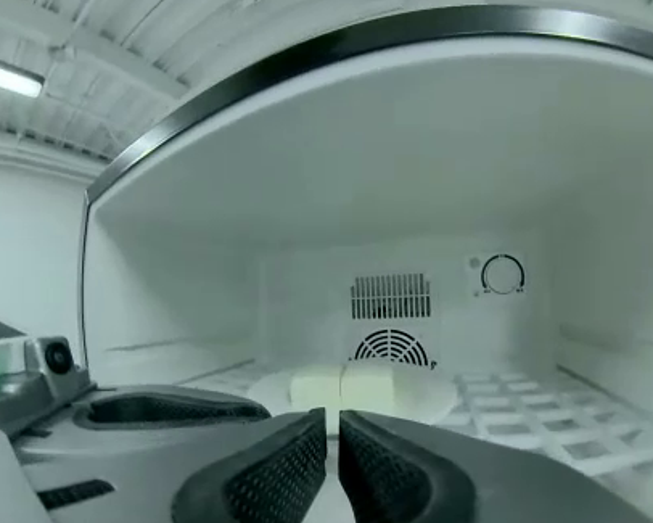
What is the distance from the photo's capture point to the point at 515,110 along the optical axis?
0.09 metres

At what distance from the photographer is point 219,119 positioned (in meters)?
0.12

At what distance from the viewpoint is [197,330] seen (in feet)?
0.84

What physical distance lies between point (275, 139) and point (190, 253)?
0.617 ft

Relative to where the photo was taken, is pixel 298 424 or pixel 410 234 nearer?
pixel 298 424

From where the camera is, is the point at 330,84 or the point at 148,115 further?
the point at 148,115

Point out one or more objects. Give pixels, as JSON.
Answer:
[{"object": "vent", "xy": [390, 300]}, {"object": "white plate", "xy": [427, 398]}, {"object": "white wire shelf", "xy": [550, 414]}]

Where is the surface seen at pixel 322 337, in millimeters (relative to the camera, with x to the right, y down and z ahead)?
(-5, 96, 300)

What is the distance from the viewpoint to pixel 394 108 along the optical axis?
10.6 centimetres

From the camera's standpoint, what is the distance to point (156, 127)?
0.14 m

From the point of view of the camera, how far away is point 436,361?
250 millimetres

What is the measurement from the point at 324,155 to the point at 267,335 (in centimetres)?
26.5

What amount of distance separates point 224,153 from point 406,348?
259 mm

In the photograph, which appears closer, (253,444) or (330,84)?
(253,444)

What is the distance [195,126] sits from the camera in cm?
12.4

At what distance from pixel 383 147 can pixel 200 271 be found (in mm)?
235

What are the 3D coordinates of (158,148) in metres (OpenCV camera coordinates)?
(-0.108, -0.076, 0.136)

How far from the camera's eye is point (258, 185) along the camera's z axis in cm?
16.9
